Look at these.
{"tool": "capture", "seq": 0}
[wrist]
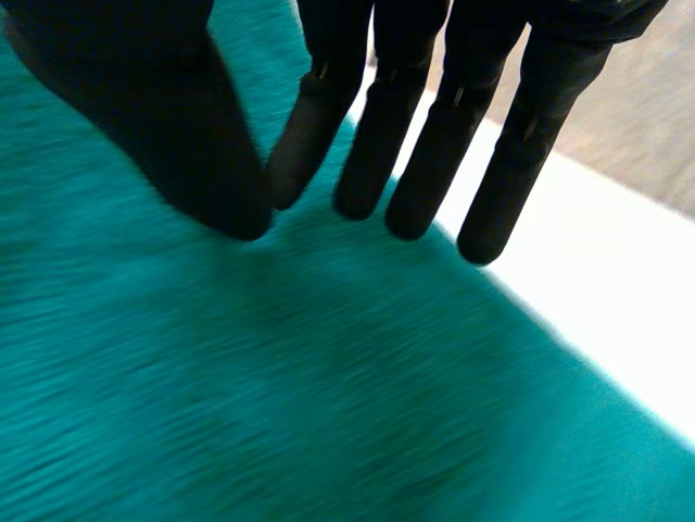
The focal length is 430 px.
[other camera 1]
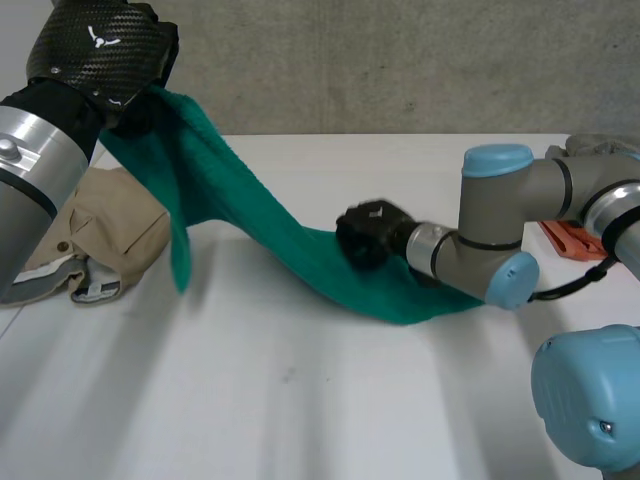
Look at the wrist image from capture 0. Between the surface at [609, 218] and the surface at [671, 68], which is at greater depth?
The surface at [671, 68].

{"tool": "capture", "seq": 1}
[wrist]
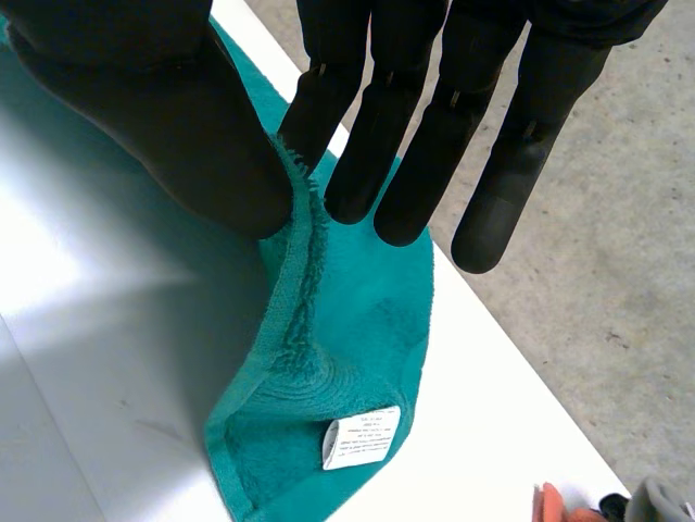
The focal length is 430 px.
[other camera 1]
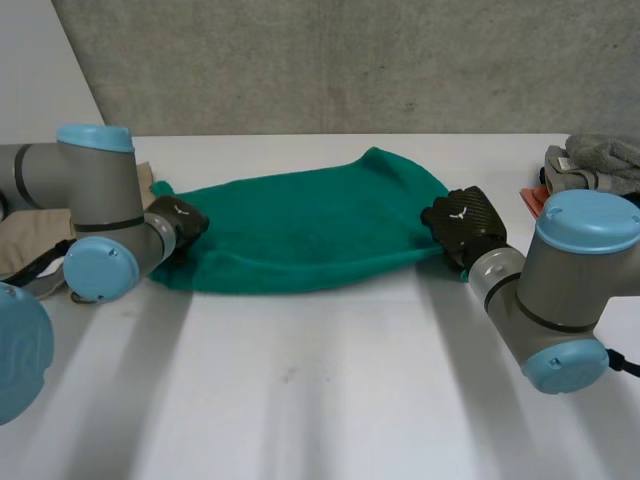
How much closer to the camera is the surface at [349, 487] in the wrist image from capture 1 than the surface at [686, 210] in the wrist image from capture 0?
24.0 cm.

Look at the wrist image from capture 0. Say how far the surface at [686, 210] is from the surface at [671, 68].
14.9 cm.

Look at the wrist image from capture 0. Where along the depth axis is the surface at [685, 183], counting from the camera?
44.1 cm.

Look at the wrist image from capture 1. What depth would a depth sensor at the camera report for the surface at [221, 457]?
16.5 cm.

